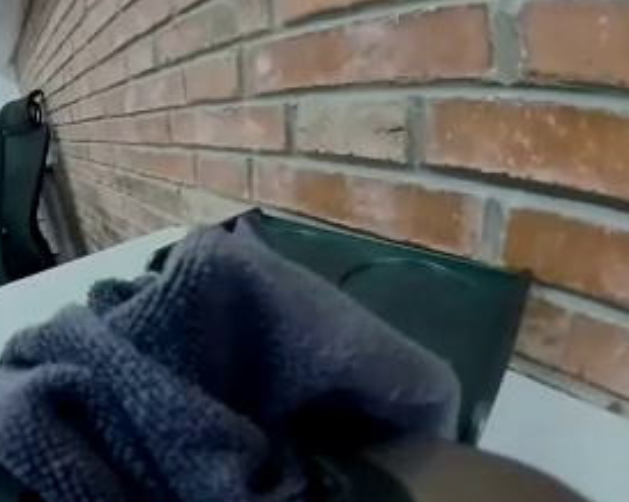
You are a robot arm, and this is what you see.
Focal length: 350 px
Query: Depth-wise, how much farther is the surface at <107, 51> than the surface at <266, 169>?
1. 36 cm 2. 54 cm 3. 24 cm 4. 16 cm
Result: 4
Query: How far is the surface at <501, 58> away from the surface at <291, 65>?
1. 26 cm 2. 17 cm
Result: 2
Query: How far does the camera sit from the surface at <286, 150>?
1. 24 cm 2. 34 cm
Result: 2
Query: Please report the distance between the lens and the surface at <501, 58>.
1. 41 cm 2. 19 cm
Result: 2
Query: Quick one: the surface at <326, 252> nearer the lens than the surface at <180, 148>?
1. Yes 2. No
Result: 1
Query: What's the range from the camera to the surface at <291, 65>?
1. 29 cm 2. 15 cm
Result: 1
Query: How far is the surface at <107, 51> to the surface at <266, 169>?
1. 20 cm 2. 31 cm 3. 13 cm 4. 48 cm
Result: 4
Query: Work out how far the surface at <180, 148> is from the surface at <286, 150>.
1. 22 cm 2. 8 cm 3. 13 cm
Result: 1
